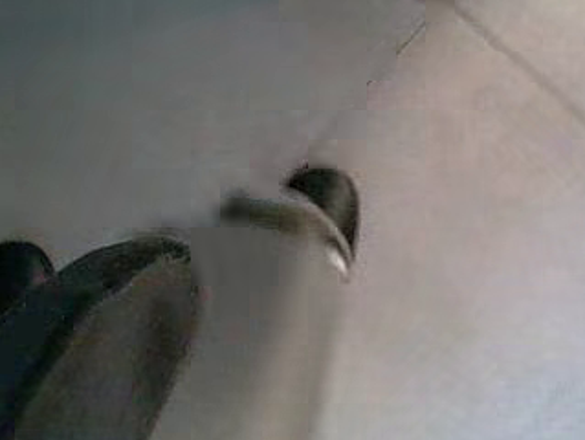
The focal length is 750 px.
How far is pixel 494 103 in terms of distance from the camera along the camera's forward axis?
58.1 centimetres

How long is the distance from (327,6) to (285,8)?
0.112 ft

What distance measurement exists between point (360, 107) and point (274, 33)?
0.09m

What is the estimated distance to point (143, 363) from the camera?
0.09 meters

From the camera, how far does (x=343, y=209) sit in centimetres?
57.9

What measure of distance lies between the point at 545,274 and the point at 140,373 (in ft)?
1.78

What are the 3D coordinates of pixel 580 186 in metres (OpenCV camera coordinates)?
(0.235, -0.028, 0.578)

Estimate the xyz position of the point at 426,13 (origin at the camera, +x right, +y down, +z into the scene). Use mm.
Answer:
(108, -167, 581)

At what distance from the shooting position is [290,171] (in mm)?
603

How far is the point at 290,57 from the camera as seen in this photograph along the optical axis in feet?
1.95

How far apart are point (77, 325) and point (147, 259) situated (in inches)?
0.75

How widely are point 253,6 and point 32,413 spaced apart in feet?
1.84

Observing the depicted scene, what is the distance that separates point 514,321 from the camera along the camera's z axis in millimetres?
591

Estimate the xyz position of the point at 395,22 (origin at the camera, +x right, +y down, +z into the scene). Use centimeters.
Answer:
(8.3, -16.0, 58.4)

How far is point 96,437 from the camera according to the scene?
7.9 centimetres

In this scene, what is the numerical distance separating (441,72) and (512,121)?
7.1 centimetres

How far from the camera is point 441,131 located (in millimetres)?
587

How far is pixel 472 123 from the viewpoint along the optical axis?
0.58 metres
